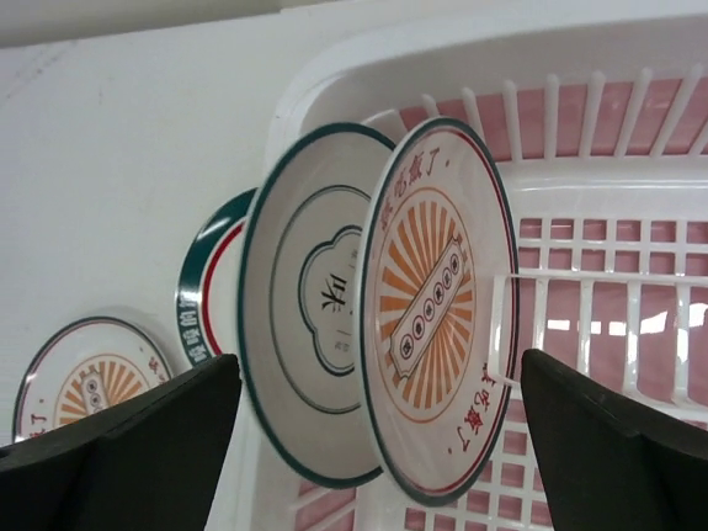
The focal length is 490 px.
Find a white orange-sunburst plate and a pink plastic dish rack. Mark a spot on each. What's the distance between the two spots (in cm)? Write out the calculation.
White orange-sunburst plate: at (438, 233), depth ≈ 24.0 cm
Pink plastic dish rack: at (635, 136), depth ≈ 26.5 cm
Difference across the image ≈ 12.5 cm
Depth difference = 26.5 - 24.0 = 2.5 cm
Distance = √(difference across the image² + depth difference²) = √(12.5² + 2.5²) = 12.7 cm
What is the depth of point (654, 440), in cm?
7.7
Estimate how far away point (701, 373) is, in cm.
27.8
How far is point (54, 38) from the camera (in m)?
0.498
